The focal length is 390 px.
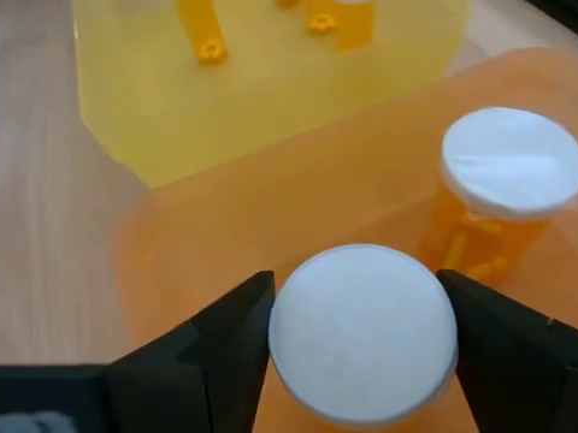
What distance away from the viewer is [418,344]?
0.084m

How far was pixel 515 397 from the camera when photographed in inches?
2.65

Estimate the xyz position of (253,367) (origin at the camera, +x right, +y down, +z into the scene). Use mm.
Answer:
(-8, 33, 85)

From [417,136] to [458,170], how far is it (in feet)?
0.347

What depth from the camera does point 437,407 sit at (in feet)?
0.469

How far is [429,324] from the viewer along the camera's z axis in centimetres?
8.6

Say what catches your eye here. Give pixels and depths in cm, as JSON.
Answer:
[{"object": "orange bin", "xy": [351, 205], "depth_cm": 20.1}, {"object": "medicine bottle", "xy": [364, 331], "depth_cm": 8.8}]

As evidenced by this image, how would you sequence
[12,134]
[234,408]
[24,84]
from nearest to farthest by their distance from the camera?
1. [234,408]
2. [12,134]
3. [24,84]

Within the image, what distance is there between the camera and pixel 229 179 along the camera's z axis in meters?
0.223

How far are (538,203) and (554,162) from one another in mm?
18

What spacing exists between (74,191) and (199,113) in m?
0.120

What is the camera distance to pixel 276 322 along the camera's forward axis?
9.3 centimetres

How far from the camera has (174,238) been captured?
207 millimetres

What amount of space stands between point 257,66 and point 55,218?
16.4cm

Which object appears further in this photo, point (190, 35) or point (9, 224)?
point (190, 35)

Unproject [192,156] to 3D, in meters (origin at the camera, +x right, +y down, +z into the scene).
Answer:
(-0.046, -0.028, 0.189)

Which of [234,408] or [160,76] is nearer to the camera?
[234,408]

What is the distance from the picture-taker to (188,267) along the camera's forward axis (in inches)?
7.71
